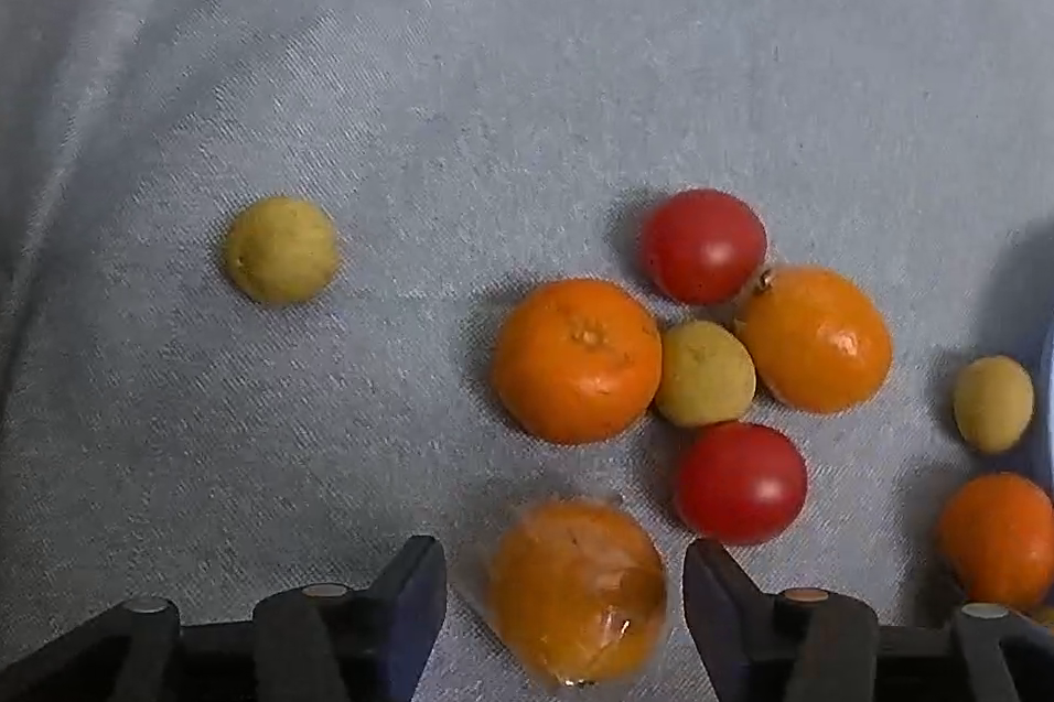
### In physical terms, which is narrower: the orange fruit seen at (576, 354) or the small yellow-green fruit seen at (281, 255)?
The small yellow-green fruit

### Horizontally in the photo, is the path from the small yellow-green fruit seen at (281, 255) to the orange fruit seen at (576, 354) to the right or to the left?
Right

